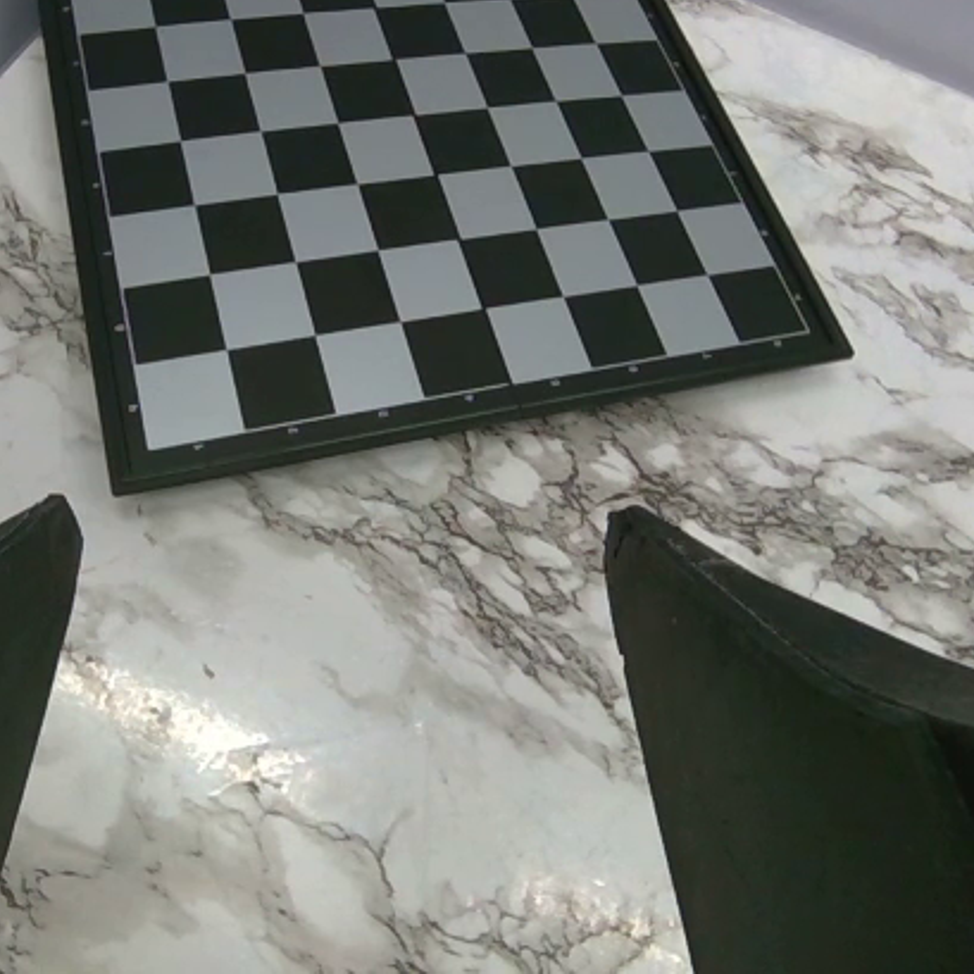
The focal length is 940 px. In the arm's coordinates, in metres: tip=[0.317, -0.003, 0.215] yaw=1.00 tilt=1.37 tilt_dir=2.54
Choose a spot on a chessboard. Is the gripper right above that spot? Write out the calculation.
Chessboard: at (410, 177)
Where the gripper would land: (269, 739)
Error right in the image ≈ 0.048 m
Error up in the image ≈ 0.236 m
Image right, in the arm's axes = (cos(yaw), sin(yaw)) = (cos(1.00), sin(1.00)) = (0.540, 0.841)
Image up, in the arm's axes = (-sin(yaw), cos(yaw)) = (-0.841, 0.540)
Move = error right × image right + error up × image up = 0.048 × (0.540, 0.841) + 0.236 × (-0.841, 0.540) = (-0.173, 0.168) m
Target = tip + move = (0.317, -0.003) + (-0.173, 0.168) = (0.144, 0.165) m
Distance to move = √((-0.173)² + 0.168²) = 0.241 m
Lined up (within 0.02 m)? 0.241 ≥ 0.02, so no
